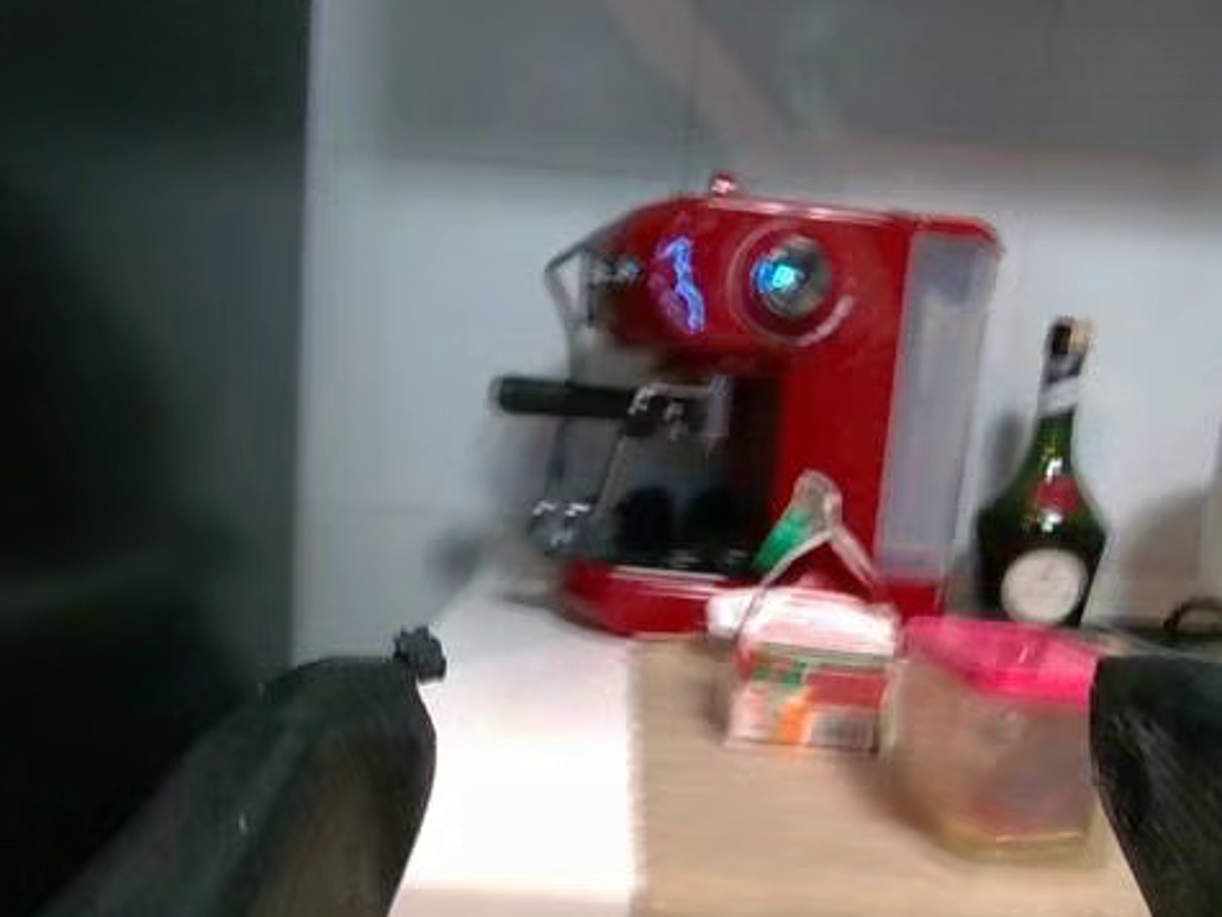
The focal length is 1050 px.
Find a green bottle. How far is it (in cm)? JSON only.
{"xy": [1041, 535], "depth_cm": 78.1}
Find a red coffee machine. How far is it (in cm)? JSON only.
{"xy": [802, 337], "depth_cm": 64.0}
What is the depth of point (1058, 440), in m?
0.800
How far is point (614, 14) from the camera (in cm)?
83.6
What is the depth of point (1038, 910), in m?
0.324
